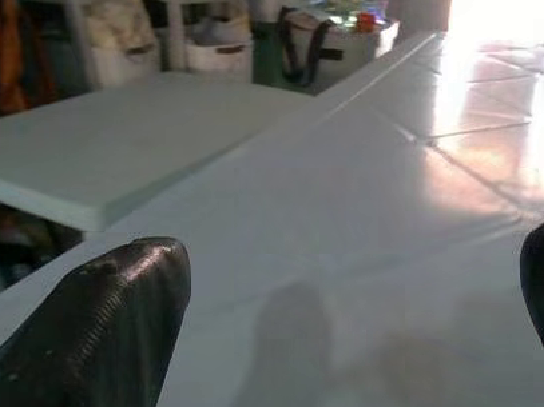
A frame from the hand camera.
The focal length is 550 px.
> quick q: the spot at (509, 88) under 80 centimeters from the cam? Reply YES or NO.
YES
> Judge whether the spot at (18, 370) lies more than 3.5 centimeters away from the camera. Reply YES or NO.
YES
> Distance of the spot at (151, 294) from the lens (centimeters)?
roughly 8.9 centimeters
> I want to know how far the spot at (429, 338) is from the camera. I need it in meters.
roughly 0.167 meters
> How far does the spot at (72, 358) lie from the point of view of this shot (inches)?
roughly 2.6 inches
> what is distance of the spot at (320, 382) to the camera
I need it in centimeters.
roughly 15.2 centimeters
